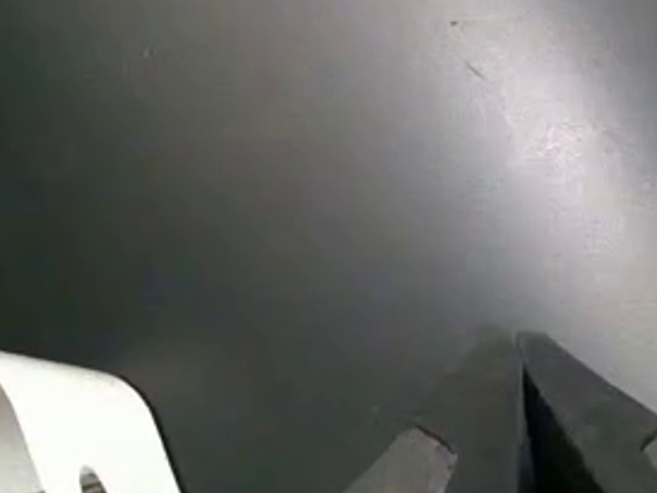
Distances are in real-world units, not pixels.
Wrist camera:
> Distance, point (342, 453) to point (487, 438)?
Approximately 17.7 cm
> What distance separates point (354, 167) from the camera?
Approximately 25.1 cm
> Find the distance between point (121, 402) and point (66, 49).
Approximately 12.1 cm
